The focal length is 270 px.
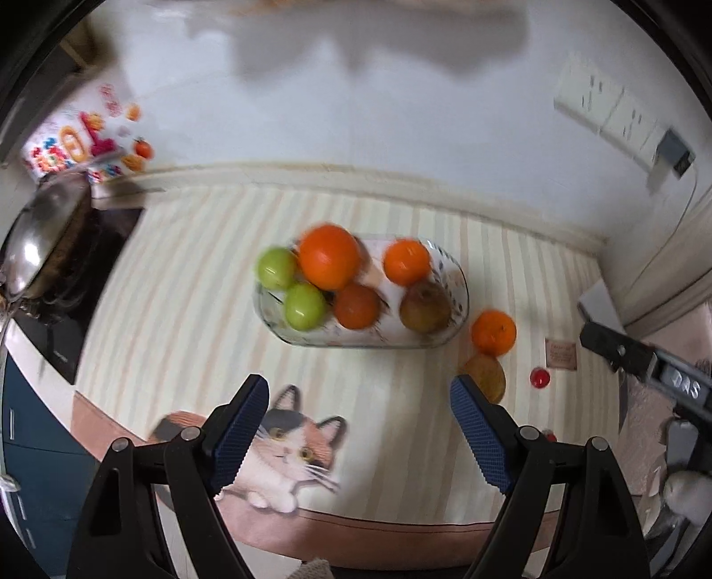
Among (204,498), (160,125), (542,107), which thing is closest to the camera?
(204,498)

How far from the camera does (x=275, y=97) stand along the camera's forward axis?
297 millimetres

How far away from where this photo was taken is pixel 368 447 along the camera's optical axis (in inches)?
11.41

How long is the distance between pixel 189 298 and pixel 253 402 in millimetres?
346

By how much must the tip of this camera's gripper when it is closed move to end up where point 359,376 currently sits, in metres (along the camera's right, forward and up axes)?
(0.002, 0.196, -0.055)

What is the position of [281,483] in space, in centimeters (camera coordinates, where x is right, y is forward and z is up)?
(-9.2, 26.5, -21.6)

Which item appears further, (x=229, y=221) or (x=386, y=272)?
(x=229, y=221)

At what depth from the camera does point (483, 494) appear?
0.260 m

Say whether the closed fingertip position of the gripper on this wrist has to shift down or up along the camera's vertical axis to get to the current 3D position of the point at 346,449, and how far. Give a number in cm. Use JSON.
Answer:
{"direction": "down", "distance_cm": 13.7}

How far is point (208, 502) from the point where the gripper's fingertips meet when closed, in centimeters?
9.4

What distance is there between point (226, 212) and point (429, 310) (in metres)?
0.382

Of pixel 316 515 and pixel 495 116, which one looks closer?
pixel 316 515

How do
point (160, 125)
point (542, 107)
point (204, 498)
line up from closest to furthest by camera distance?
point (204, 498) < point (542, 107) < point (160, 125)

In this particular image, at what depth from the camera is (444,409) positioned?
31.1 cm

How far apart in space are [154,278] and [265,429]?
317mm

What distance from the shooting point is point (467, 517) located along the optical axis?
0.246m

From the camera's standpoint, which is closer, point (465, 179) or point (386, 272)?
point (386, 272)

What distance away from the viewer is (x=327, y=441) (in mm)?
291

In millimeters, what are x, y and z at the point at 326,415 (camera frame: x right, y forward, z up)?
(-38, 305, -134)

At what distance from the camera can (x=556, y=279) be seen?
399 mm

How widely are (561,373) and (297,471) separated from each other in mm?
402

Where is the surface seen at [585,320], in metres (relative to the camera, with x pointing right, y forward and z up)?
(0.414, 0.367, -0.032)

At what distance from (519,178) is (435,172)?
0.467 ft

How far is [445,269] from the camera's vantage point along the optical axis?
37.1 cm

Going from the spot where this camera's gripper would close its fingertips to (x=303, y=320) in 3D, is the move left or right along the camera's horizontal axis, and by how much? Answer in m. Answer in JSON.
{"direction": "left", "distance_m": 0.061}

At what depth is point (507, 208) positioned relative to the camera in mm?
406

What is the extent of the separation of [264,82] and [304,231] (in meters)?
0.247
